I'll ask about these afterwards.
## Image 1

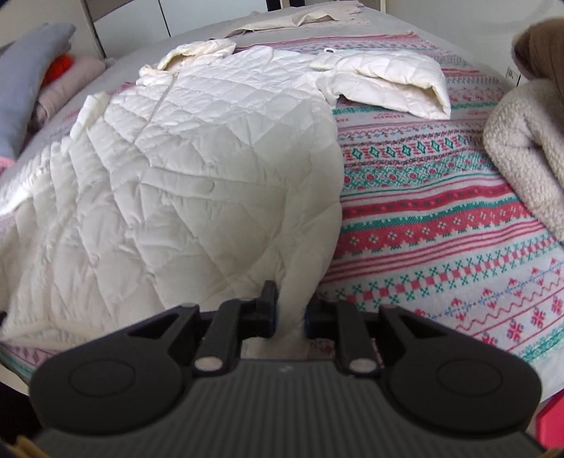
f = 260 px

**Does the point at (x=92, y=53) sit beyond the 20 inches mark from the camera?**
Yes

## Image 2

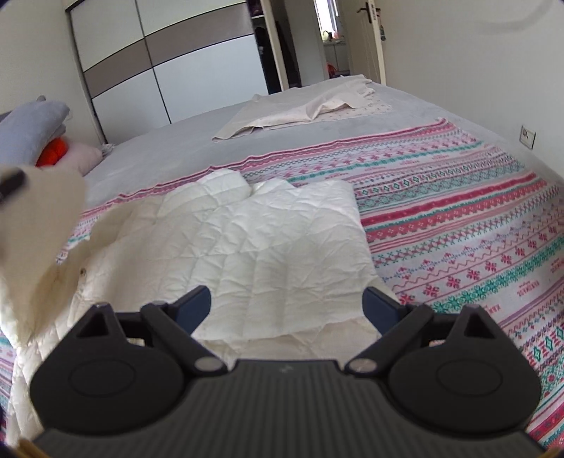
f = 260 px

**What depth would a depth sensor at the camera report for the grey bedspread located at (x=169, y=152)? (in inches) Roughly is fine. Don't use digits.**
Thirty-one inches

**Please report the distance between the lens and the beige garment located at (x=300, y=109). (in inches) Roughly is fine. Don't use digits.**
Twenty-eight inches

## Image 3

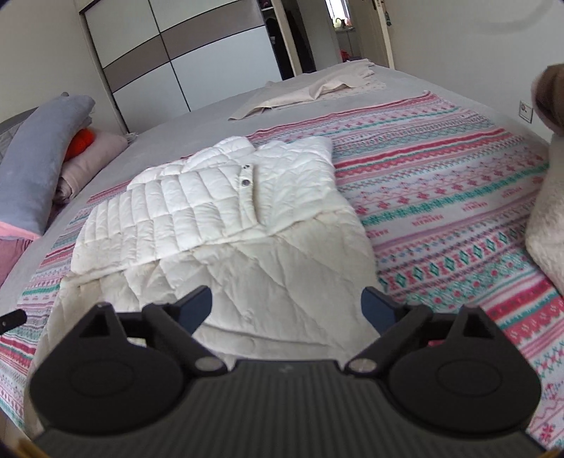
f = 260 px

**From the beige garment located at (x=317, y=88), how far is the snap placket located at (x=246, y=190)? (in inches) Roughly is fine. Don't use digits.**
Twenty-six inches

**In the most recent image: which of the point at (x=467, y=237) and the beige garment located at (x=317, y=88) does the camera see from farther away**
The beige garment located at (x=317, y=88)

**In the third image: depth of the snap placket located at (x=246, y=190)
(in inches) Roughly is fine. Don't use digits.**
Thirteen inches

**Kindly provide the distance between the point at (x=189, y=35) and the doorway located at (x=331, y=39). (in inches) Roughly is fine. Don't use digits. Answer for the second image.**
One hundred seventeen inches

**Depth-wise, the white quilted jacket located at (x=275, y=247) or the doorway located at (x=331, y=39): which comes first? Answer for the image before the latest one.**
The white quilted jacket

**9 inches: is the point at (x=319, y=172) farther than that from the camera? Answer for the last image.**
Yes

